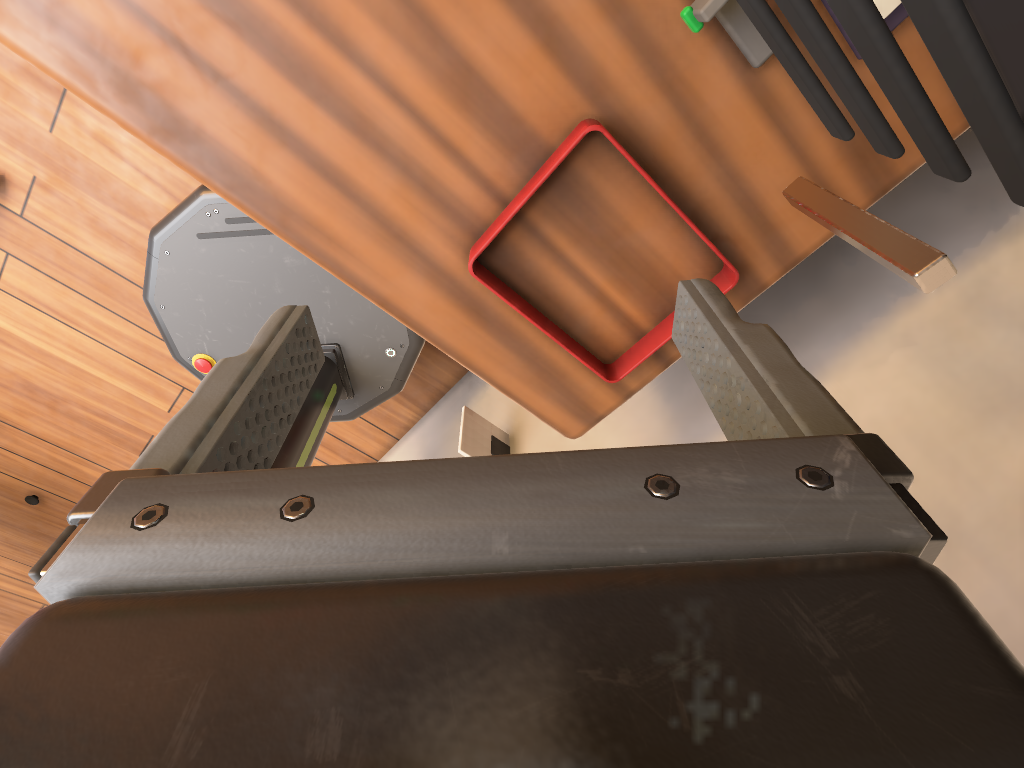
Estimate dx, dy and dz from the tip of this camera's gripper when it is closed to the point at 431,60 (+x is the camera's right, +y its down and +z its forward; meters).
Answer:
(-0.044, -0.180, 0.159)

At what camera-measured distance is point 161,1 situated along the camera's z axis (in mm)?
302

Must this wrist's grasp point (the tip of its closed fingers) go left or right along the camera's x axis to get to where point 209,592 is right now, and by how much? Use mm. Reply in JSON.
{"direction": "left", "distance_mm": 31}

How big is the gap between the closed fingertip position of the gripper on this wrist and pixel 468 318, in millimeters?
266

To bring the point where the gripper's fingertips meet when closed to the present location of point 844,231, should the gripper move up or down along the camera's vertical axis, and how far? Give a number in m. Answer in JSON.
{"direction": "up", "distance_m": 0.058}

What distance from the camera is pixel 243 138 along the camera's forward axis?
0.345m

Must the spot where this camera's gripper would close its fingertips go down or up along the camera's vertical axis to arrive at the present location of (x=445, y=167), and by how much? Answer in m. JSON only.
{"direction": "up", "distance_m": 0.129}

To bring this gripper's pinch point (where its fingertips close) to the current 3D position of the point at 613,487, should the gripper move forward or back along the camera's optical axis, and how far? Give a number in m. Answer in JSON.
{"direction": "back", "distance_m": 0.091}

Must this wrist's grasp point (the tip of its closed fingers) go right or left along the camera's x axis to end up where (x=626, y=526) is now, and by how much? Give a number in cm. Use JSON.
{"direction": "right", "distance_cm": 2.0}

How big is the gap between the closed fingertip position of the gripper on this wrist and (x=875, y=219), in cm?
21.2

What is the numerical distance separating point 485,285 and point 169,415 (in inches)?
55.93

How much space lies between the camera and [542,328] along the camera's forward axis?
403 millimetres

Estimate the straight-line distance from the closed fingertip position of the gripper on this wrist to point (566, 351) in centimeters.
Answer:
28.7

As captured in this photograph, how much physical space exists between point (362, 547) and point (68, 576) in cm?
3.7

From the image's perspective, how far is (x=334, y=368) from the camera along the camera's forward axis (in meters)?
1.015

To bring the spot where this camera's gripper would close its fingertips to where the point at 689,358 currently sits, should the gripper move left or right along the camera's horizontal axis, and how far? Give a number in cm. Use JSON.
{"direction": "right", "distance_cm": 5.6}

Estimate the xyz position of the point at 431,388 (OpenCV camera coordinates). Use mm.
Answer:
(-217, 12, 1405)

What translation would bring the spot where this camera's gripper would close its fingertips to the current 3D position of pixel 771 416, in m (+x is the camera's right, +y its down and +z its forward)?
(0.056, 0.026, -0.060)

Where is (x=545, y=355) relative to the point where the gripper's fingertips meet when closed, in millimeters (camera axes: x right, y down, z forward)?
(34, -5, 284)

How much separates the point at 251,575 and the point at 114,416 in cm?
174.6
